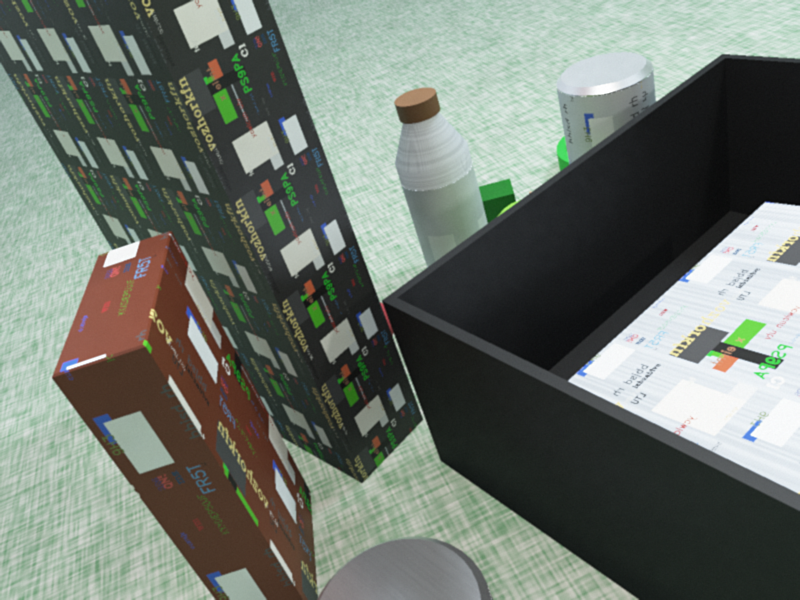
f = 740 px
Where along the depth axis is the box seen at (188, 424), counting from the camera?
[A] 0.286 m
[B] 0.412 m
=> A
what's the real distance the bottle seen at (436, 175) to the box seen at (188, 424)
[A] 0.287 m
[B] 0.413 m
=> A
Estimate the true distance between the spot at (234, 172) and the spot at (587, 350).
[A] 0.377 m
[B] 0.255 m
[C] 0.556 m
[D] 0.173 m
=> B
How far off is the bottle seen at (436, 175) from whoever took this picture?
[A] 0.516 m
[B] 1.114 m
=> A
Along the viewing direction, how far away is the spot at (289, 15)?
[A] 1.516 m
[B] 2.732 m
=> A
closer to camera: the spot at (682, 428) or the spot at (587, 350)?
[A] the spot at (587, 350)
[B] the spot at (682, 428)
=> B
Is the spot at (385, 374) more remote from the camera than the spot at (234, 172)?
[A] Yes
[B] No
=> A
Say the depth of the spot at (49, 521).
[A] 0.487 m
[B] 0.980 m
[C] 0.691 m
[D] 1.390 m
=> A
